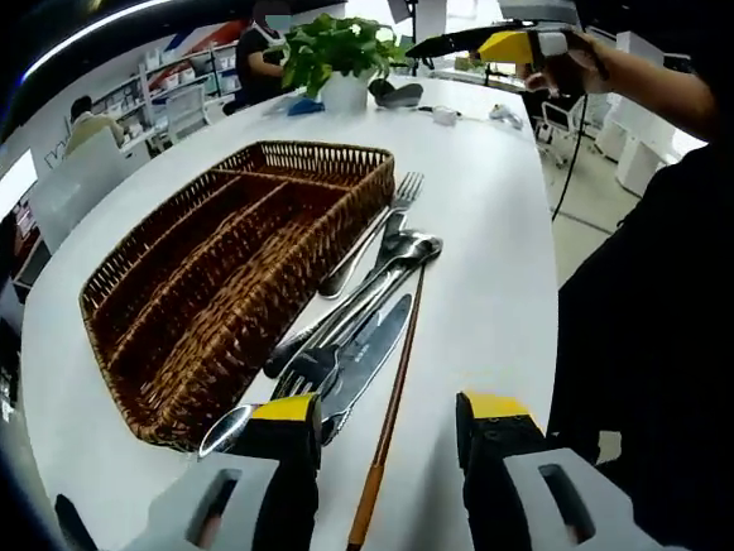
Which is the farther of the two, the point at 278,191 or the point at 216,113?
the point at 216,113

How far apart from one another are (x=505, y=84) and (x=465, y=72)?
2.754 feet

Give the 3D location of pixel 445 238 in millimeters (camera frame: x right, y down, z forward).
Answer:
(79, -38, 259)

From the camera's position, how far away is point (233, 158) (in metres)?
0.347

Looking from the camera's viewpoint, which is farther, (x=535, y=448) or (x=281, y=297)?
(x=281, y=297)

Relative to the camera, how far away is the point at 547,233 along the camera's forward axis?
26.0 cm

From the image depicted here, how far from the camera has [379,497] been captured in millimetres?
115

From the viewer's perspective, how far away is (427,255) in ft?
0.772

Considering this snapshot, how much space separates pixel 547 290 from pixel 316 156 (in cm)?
32.7

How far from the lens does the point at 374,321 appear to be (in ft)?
0.646

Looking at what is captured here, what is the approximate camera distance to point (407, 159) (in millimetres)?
393

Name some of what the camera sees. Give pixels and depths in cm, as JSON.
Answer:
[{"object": "brown wicker tray", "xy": [327, 149], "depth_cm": 32.6}, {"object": "spoon", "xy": [226, 431], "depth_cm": 12.6}, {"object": "knife", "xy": [373, 353], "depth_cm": 18.0}, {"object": "thin wooden stick", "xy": [384, 440], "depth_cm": 14.0}, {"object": "potted plant", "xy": [341, 54], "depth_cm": 49.3}, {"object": "fork", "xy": [394, 210], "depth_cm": 29.1}]

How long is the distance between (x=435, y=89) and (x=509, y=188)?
1.020 m

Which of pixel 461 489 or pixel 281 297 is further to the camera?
pixel 281 297

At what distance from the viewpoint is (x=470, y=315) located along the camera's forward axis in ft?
0.644

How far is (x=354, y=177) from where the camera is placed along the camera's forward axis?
33.5cm

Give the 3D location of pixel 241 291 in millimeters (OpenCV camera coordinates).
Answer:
(-110, 13, 217)

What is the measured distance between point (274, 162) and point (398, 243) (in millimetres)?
271
